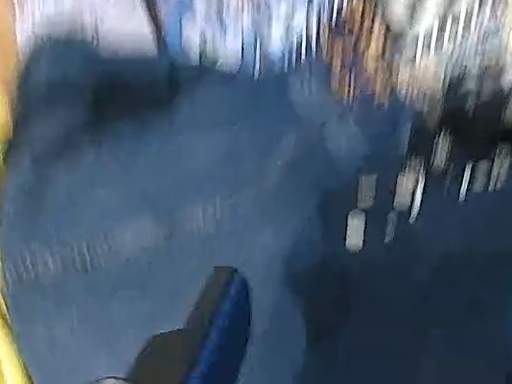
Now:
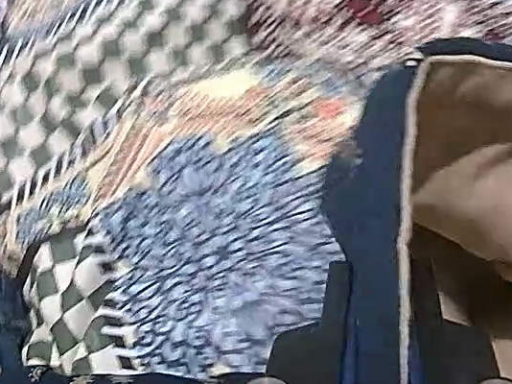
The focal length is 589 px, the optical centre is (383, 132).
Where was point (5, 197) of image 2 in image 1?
[411, 41]
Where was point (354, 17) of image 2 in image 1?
out of view
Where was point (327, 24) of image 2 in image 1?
out of view
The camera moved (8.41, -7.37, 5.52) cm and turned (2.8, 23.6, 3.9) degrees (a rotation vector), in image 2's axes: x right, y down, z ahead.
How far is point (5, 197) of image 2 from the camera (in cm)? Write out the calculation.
Match in image 1: (411, 41)
Lens distortion: too large to triangulate
Depth ≈ 28.4 cm
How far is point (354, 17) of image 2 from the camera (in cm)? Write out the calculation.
Match in image 1: out of view, so can't triangulate
Depth ≈ 44.8 cm
